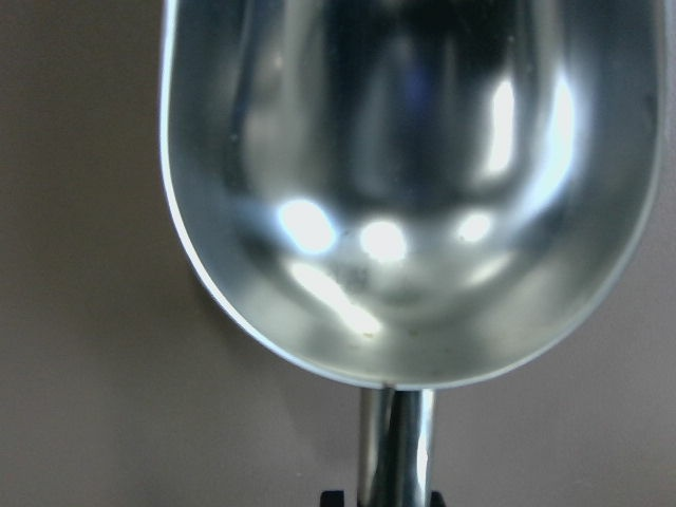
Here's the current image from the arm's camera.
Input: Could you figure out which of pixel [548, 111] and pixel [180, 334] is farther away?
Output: pixel [180, 334]
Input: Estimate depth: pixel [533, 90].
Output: ~0.111 metres
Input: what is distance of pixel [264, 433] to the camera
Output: ~0.167 metres
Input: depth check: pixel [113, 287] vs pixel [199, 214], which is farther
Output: pixel [113, 287]
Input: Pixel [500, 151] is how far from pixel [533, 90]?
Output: ~0.016 metres
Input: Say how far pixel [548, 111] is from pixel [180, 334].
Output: ~0.120 metres
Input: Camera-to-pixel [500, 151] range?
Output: ~0.113 metres
